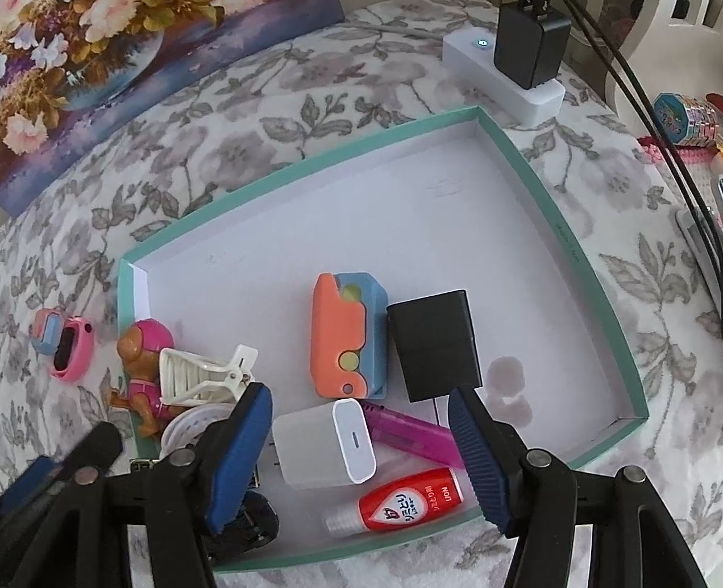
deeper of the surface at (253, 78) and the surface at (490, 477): surface at (253, 78)
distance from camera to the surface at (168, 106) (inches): 12.9
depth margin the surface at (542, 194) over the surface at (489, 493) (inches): 4.7
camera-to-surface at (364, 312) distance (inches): 7.5
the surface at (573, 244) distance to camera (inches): 7.0
